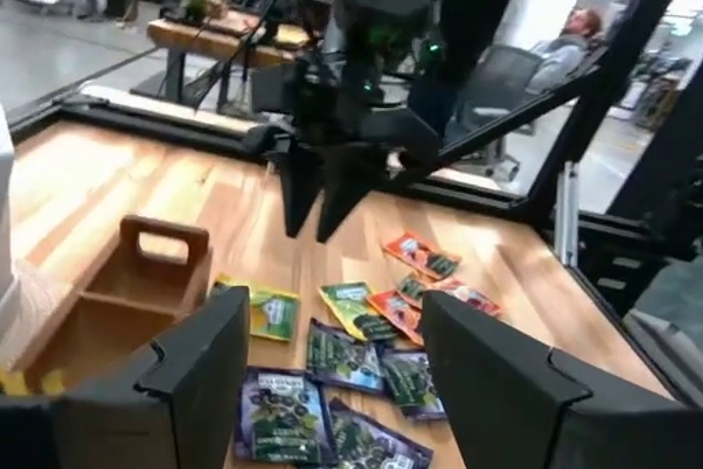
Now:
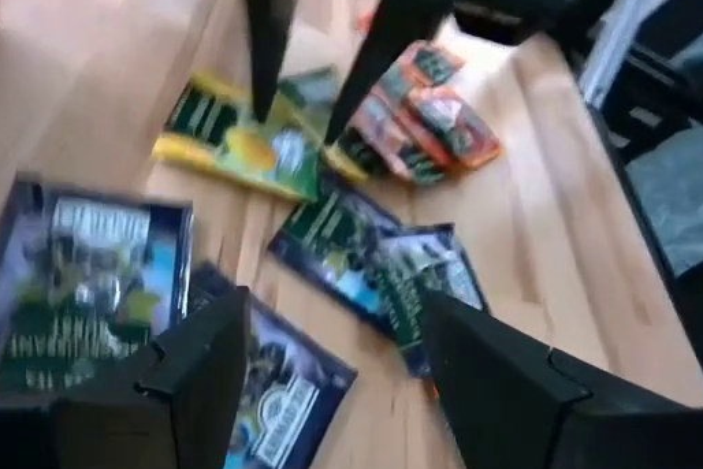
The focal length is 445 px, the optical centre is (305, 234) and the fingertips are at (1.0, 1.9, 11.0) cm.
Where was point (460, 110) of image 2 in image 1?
[465, 291]
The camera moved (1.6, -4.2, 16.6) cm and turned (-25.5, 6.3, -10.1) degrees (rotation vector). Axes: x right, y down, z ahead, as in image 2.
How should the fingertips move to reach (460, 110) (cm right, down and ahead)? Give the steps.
Same point in image 1: (465, 291)
Lens distortion: small
With the camera's turn undone = (465, 291) rotated by (25.5, -6.3, 10.1) degrees = (420, 114)
Parallax in x = 420 - 460 = -40 px
Pixels from centre = 420 - 305 = 115 px
Depth = (focal length * move right - pixels from centre * move ahead) / parallax = (445 * 1.6 - 115 * 16.6) / (-40) = (712 - 1909) / (-40) = -1197 / (-40) = 29.9 cm
Right of the camera = (x - centre x) * depth / focal length = (460 - 305) * 29.9 / 445 = 10.4 cm
Down from the camera = (y - centre y) * depth / focal length = (110 - 234) * 29.9 / 445 = -8.3 cm
Offset = (right, down, depth) - fingertips = (10.4, -8.3, 29.9) - (1.0, 1.9, 11.0) = (9.4, -10.2, 18.9) cm
Is that point where the fingertips would close? no
